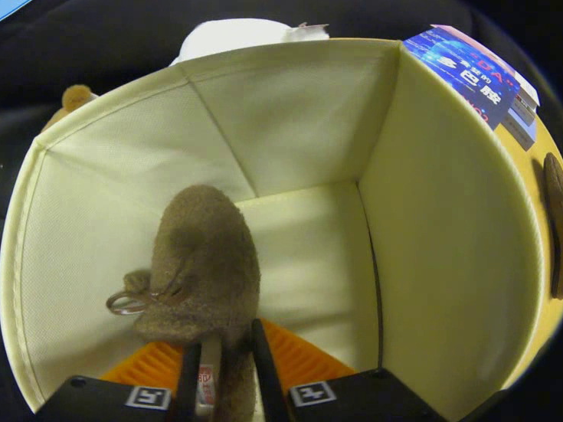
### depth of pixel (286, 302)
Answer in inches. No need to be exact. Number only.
8

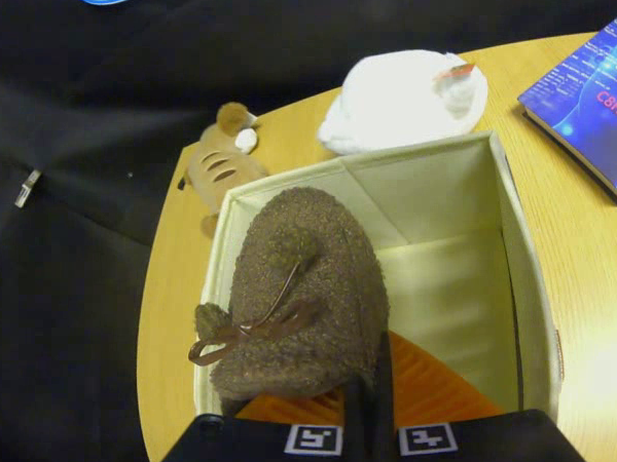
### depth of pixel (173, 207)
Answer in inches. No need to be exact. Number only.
26

